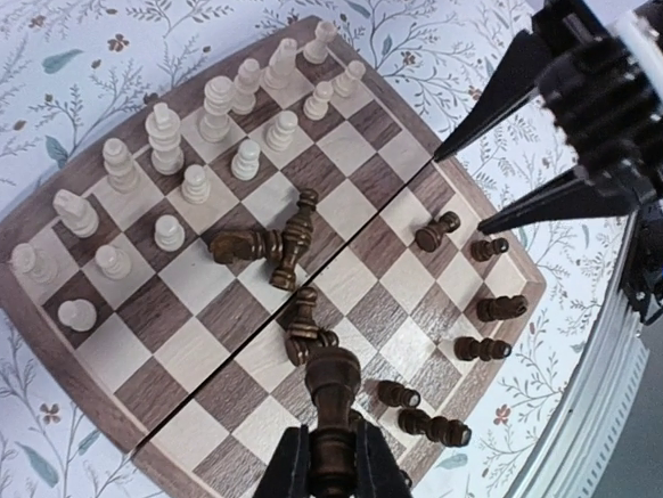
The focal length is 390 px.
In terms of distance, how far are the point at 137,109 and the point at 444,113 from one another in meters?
0.25

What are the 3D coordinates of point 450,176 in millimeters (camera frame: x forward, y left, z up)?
(268, -86, 52)

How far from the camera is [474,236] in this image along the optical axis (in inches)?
10.46

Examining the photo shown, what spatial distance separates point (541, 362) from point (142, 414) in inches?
12.24

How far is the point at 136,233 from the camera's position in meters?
0.19

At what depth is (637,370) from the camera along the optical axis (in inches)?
13.97

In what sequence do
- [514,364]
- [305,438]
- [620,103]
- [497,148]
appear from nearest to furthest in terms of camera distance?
[620,103] → [305,438] → [514,364] → [497,148]

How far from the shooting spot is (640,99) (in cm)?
5.9

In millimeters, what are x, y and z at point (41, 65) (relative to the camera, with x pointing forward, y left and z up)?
(205, 210, 132)

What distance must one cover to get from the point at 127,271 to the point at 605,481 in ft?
1.64

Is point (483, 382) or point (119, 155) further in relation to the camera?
point (483, 382)

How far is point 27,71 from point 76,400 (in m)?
0.23

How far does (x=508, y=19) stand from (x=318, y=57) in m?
0.32

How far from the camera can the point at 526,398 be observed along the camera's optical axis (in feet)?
0.94

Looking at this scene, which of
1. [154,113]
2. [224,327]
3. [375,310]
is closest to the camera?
[154,113]

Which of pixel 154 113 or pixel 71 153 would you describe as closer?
pixel 154 113

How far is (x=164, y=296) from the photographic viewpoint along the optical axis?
189 mm

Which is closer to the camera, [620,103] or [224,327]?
[620,103]

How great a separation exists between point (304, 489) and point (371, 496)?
0.01m

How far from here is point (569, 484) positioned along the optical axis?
0.945 ft

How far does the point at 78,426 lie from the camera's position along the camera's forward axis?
0.18 m

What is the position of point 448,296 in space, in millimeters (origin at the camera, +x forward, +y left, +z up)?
(248, -77, -32)

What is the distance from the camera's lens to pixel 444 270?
0.823 feet
